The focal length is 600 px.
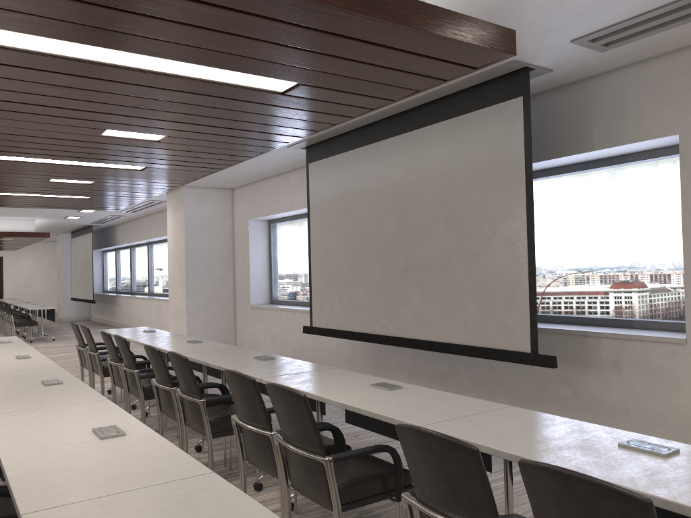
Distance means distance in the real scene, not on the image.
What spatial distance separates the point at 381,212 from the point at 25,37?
382 cm

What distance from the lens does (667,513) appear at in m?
2.23

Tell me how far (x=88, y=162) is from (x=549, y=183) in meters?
4.20

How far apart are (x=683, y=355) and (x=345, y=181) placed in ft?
11.8

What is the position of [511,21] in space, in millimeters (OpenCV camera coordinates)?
(1003, -1436, 3609)

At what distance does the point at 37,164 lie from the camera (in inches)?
209

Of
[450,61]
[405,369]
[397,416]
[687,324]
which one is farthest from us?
[405,369]

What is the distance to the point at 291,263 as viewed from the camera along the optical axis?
9616mm

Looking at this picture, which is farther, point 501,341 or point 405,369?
point 405,369

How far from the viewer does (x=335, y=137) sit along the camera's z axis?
6.59 metres

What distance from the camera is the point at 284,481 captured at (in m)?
2.97

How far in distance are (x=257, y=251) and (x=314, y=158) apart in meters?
3.38

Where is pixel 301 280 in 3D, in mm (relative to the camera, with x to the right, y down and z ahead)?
(-679, 328, 9337)

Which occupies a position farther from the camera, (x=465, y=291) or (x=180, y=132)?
(x=465, y=291)

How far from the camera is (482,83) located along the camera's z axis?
482 centimetres

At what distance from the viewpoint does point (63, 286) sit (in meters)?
19.8

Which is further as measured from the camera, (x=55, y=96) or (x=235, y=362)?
(x=235, y=362)

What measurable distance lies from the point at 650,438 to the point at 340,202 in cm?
461

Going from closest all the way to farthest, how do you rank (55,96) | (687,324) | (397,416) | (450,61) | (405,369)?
(397,416), (450,61), (55,96), (687,324), (405,369)

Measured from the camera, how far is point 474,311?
492 centimetres

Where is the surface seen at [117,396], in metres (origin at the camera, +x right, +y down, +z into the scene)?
(-2.75, 1.66, 7.21)

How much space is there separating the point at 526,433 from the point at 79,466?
168 centimetres

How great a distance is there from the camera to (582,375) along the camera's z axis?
481 cm
